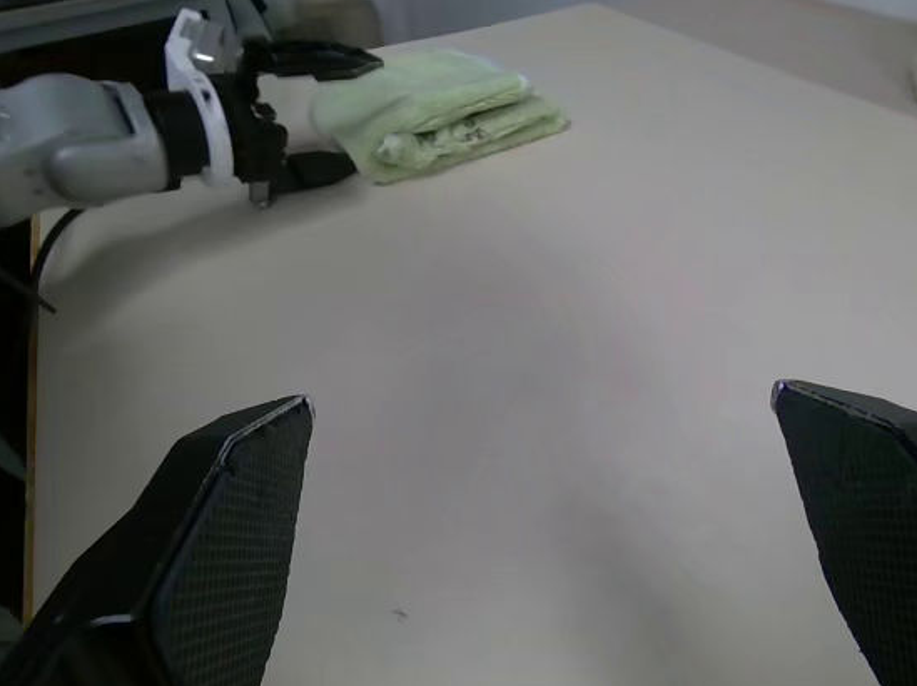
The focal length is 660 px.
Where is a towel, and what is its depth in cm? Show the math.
Pixel: (436, 110)
Endpoints: (335, 139), (527, 78)
Apparent size = sqrt((527 - 335)**2 + (139 - 78)**2) = 201 px
Actual size ~ 14.4 cm
Distance from the camera = focal length * actual size / apparent size = 660 * 14.4 / 201 = 47.3 cm
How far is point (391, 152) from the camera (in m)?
0.435
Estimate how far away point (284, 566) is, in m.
0.085
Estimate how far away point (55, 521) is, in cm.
26.7
